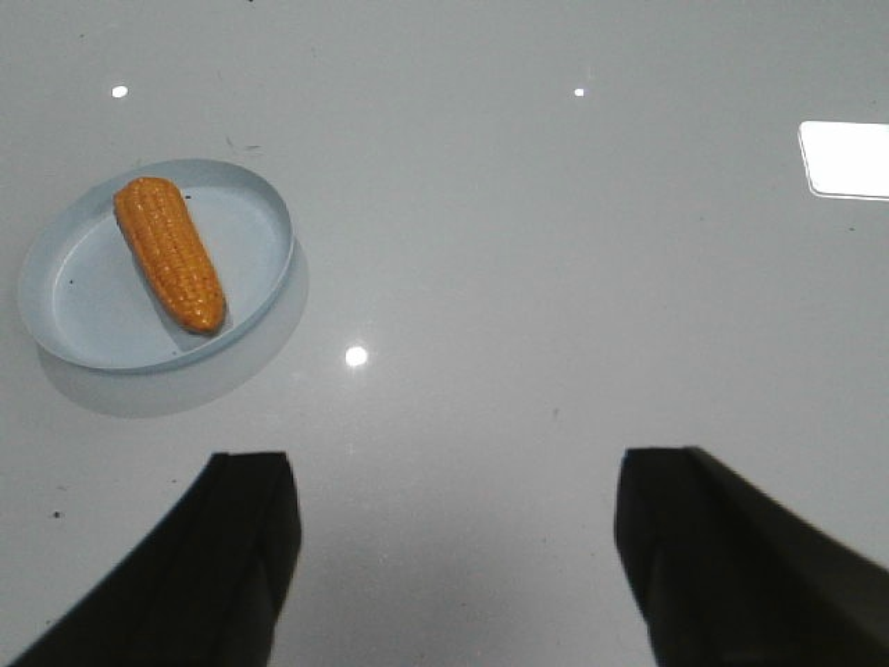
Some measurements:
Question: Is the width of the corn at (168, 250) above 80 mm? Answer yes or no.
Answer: no

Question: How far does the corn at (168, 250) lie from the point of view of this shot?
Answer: 43.9 cm

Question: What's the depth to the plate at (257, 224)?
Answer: 50.3 cm

